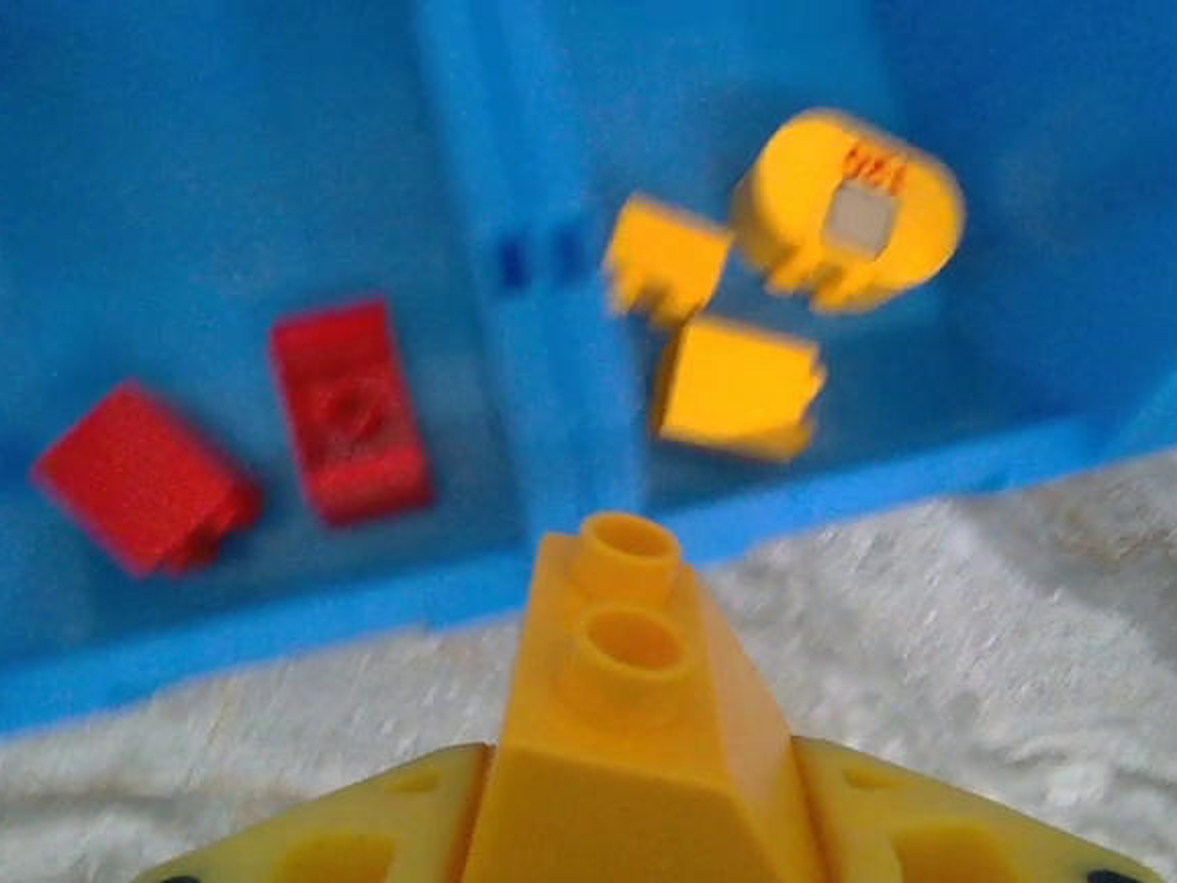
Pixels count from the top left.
(1) Suppose the robot wants the red lego seen at [360, 454] to leave its view as fast as possible. Should it rotate the camera right or left?
(A) right
(B) left
Solution: (A)
(2) Going straight to the yellow lego seen at [665, 256] from the red lego seen at [360, 454], does the wrist move toward the image's left or right side?
(A) right
(B) left
Solution: (A)
